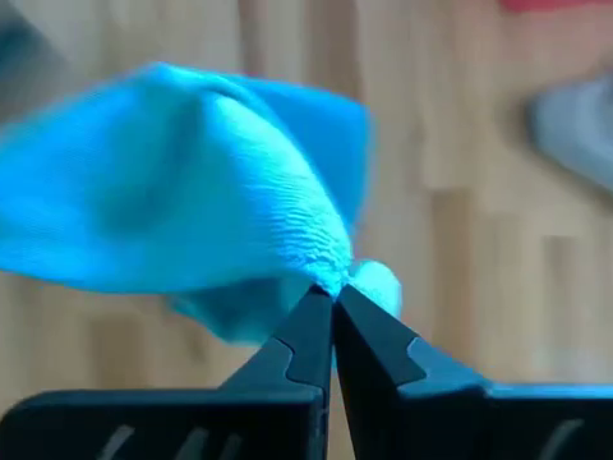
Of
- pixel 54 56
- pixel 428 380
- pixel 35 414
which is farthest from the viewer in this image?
pixel 54 56

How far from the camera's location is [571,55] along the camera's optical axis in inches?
12.20

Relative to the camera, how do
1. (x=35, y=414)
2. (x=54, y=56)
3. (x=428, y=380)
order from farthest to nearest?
1. (x=54, y=56)
2. (x=428, y=380)
3. (x=35, y=414)

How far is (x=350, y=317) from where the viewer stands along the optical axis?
86 mm

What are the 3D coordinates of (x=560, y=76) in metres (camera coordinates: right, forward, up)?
(0.184, 0.310, 0.112)

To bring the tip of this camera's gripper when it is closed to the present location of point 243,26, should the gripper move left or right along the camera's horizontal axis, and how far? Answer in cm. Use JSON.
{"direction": "left", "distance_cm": 5.2}

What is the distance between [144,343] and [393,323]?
0.852ft

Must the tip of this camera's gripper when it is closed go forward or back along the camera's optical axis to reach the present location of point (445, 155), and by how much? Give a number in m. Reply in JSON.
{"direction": "forward", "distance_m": 0.200}

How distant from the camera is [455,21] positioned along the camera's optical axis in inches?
11.96

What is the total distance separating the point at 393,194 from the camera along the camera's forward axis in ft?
1.011

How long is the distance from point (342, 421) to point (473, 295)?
13.5cm

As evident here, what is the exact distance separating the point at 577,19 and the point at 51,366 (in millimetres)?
453

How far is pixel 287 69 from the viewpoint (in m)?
0.299

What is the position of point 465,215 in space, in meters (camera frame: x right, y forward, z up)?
(0.117, 0.312, 0.011)

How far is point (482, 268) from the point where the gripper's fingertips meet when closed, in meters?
0.240

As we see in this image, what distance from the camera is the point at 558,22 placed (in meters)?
0.308

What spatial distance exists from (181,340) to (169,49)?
8.13 inches

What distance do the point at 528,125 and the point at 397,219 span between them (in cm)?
11.7

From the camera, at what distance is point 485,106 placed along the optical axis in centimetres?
30.9

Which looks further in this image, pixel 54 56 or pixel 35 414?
pixel 54 56

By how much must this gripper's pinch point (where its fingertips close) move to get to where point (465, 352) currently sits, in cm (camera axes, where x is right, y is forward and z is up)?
(11.2, 20.8, -7.2)

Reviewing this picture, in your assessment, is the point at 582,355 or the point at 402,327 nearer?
the point at 402,327

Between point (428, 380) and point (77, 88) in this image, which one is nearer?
point (428, 380)

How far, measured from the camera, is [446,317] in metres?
0.315

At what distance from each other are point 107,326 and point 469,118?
0.984 feet

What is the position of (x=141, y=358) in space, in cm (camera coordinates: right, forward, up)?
(-11.9, 29.7, -9.2)

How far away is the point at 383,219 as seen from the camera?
0.308 metres
